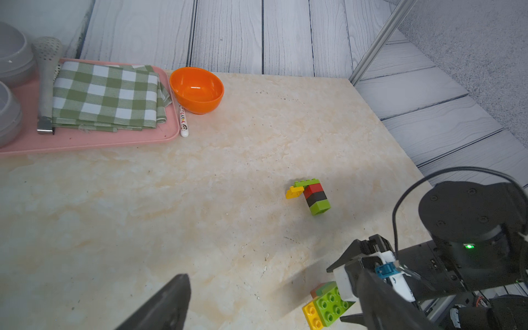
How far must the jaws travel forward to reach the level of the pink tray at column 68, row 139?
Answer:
~9.2 inches.
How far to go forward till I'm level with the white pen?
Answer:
~12.9 inches.
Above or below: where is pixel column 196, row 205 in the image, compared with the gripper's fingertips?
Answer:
Above.
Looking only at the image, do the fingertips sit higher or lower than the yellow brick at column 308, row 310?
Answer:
Higher.
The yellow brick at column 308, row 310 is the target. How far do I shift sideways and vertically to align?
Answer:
Right: 2.1 inches, down: 7.5 inches.
